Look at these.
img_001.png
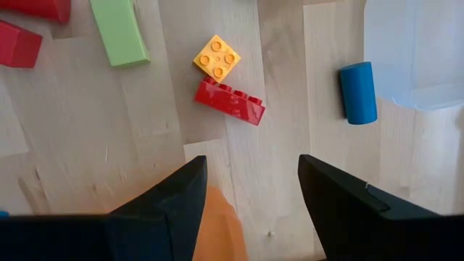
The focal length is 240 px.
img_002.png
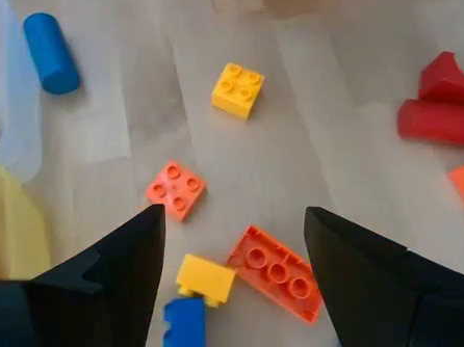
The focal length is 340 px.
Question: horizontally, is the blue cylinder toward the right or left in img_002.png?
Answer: Left.

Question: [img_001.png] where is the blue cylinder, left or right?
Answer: Right.

